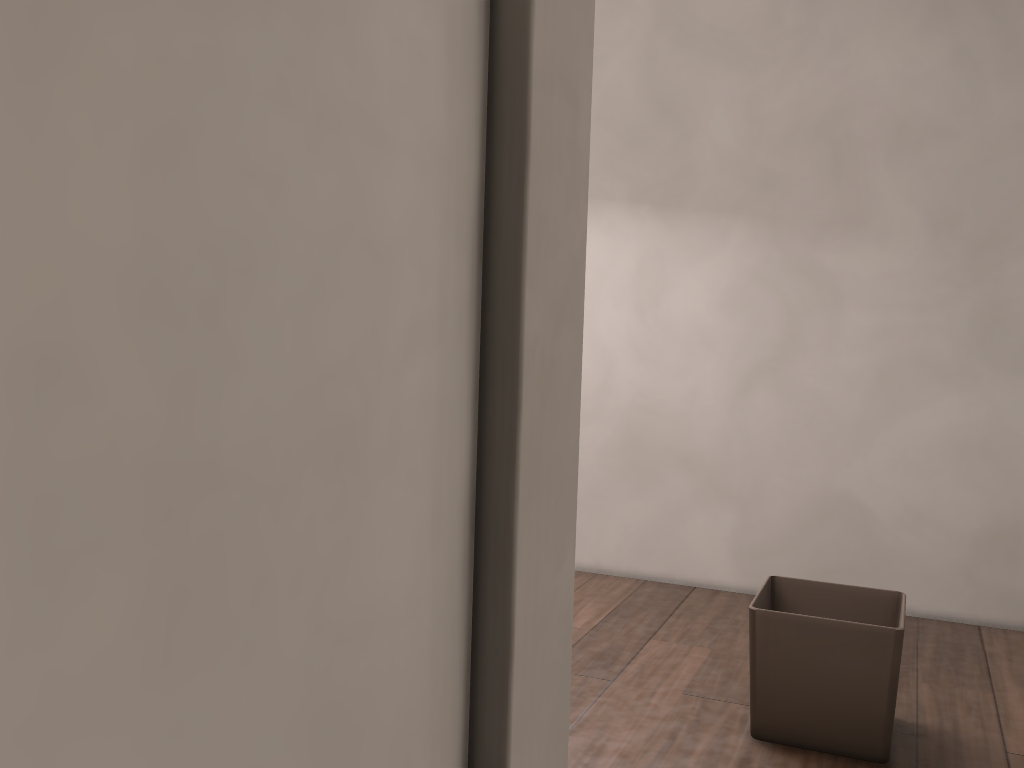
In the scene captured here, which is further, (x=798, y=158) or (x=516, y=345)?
(x=798, y=158)

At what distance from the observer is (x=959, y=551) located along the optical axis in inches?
119.67

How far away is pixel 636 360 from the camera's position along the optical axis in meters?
3.42

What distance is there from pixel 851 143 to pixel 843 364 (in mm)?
717

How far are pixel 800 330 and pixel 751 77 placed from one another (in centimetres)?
86.6

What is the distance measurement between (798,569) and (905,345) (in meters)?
0.82

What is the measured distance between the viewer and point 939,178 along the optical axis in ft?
9.88

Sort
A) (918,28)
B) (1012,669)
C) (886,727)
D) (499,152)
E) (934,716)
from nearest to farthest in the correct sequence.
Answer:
1. (499,152)
2. (886,727)
3. (934,716)
4. (1012,669)
5. (918,28)

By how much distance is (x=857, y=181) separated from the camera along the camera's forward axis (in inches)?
122.31

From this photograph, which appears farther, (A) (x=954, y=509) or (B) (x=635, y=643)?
(A) (x=954, y=509)

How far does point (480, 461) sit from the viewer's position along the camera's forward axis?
1.360 ft

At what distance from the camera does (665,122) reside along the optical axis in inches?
131.56

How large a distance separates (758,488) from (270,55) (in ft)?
10.40

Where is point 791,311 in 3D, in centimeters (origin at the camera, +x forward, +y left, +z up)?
(320.6, -93.5, 24.3)

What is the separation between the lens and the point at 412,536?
36.5 cm

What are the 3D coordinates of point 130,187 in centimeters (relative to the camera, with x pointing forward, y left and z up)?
(22.6, 9.0, 4.6)

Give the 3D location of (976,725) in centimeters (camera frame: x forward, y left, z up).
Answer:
(224.8, -108.9, -80.1)

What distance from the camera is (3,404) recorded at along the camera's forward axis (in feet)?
0.65

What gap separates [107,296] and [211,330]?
36mm

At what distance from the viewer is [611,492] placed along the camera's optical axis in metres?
3.48

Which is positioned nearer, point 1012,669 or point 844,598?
point 844,598

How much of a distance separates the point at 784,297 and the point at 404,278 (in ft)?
9.94

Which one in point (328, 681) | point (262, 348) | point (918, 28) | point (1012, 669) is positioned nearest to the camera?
point (262, 348)
